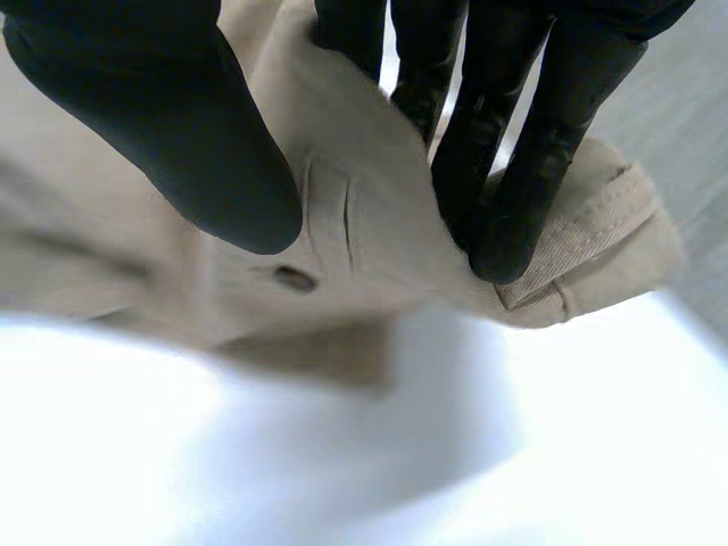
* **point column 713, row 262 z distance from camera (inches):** 21.6
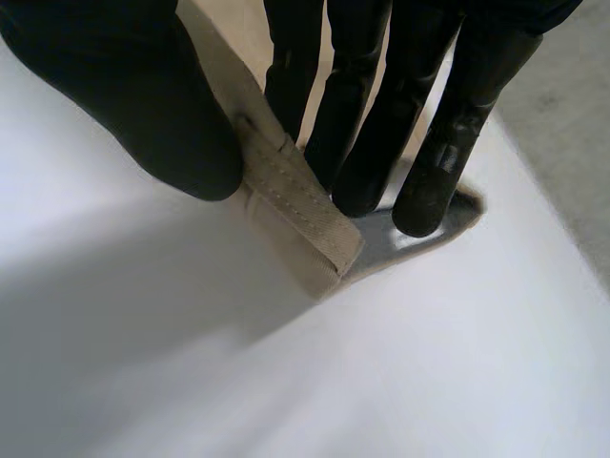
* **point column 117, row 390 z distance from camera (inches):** 6.2
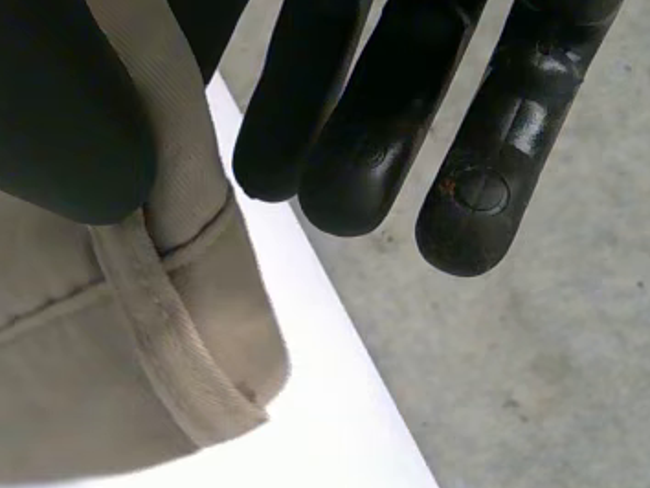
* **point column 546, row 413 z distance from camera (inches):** 28.5
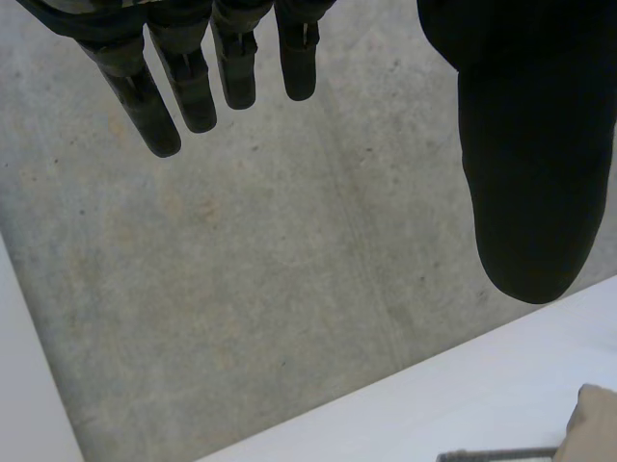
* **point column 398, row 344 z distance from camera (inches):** 29.0
